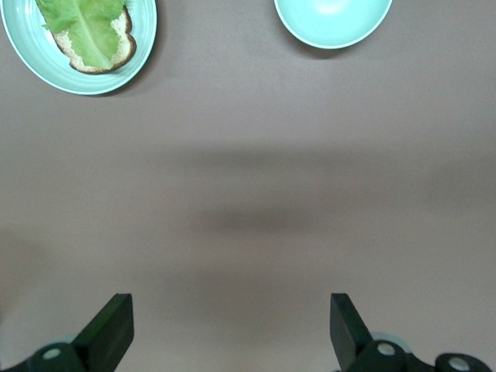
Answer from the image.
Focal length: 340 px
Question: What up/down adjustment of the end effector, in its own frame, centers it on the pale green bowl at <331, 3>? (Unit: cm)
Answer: About 25.2 centimetres up.

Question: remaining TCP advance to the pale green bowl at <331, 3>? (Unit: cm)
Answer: Something like 27.5 centimetres.

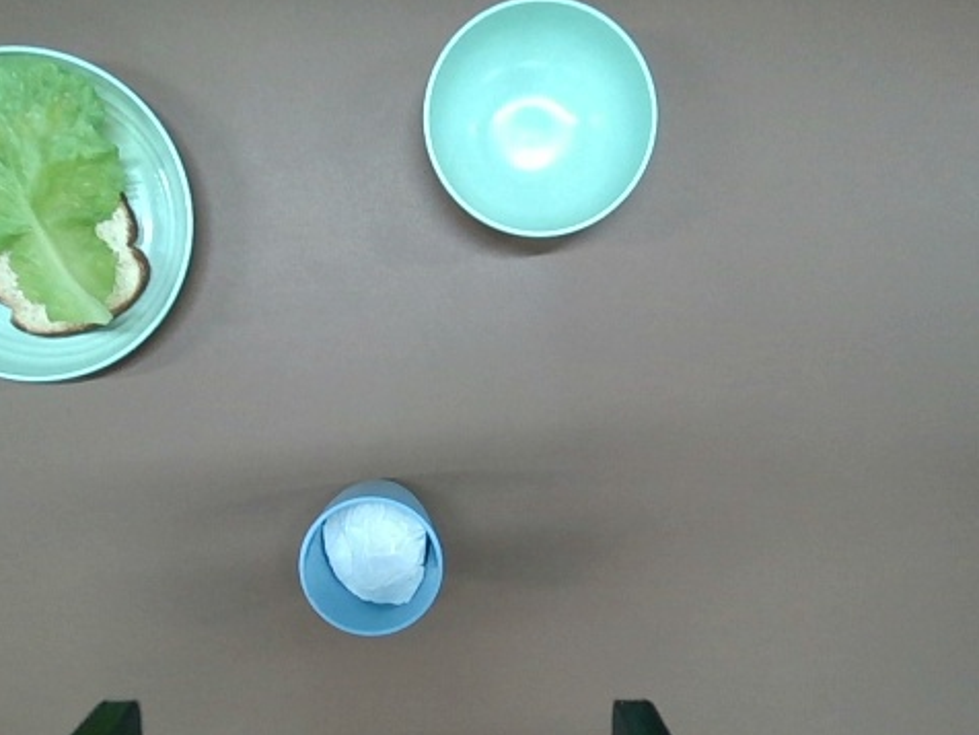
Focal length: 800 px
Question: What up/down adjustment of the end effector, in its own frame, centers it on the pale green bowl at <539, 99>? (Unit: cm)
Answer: About 23.0 centimetres up.

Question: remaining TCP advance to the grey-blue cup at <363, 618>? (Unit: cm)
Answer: Something like 29.0 centimetres.

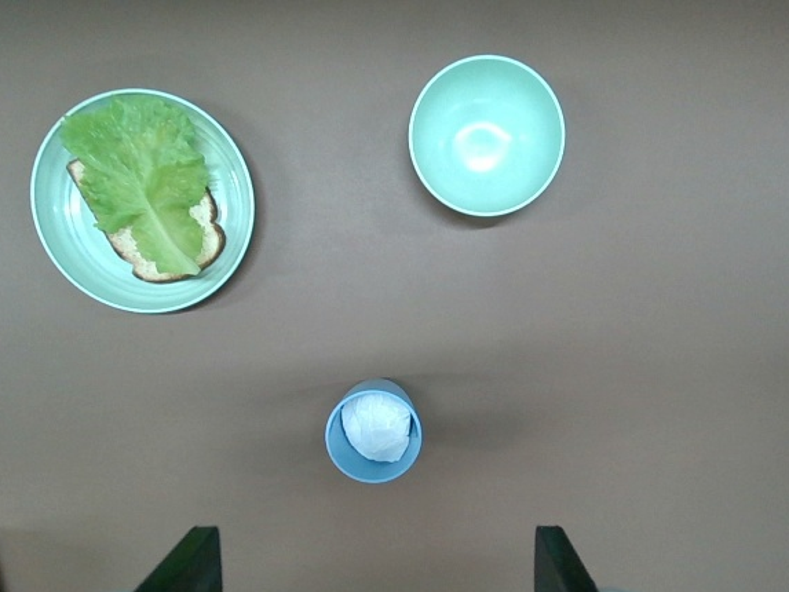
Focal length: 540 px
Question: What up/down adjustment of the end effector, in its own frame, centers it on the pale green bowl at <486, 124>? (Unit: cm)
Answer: About 23.0 centimetres up.

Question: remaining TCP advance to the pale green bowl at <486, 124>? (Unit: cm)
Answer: Something like 35.6 centimetres.

